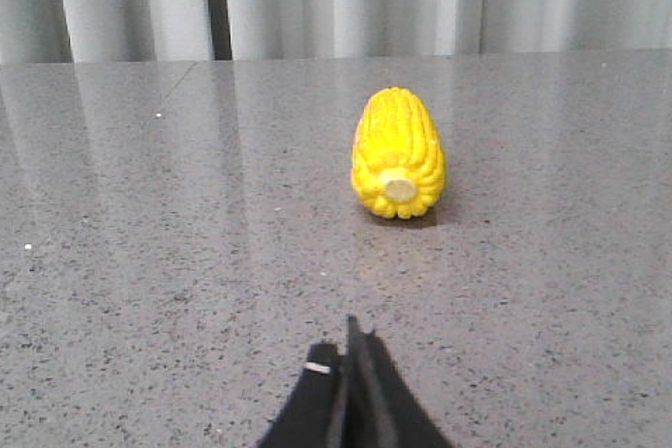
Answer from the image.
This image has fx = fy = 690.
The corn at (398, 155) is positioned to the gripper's right.
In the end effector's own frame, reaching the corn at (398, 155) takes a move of 1.1 inches to the right, 1.2 inches down and 9.8 inches forward.
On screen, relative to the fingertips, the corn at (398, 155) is higher.
